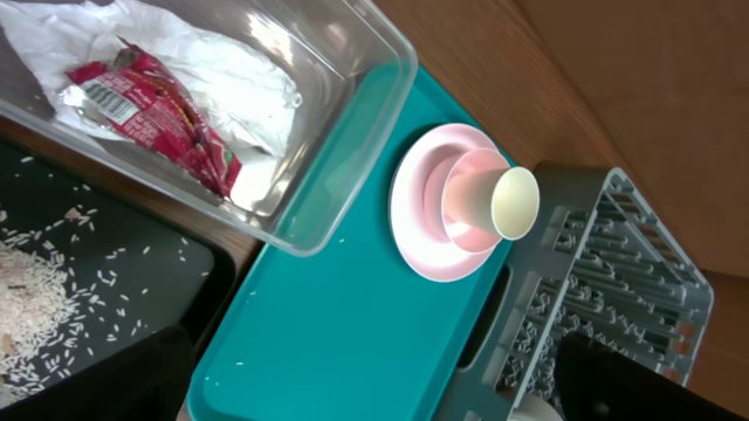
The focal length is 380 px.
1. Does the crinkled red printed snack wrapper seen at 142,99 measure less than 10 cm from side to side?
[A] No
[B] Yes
B
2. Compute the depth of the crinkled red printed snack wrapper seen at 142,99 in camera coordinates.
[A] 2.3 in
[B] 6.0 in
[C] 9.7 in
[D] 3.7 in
C
